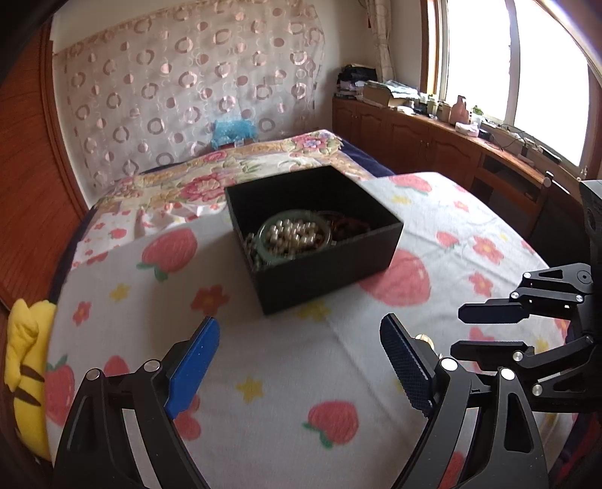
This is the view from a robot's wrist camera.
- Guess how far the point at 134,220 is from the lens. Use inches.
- about 29.5 inches
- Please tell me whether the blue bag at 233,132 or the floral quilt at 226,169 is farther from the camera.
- the blue bag
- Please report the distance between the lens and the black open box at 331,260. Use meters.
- about 0.167 meters
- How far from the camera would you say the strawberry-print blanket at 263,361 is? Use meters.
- about 0.156 meters
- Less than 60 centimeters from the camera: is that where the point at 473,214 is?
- yep
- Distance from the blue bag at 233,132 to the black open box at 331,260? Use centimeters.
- about 193.9 centimeters
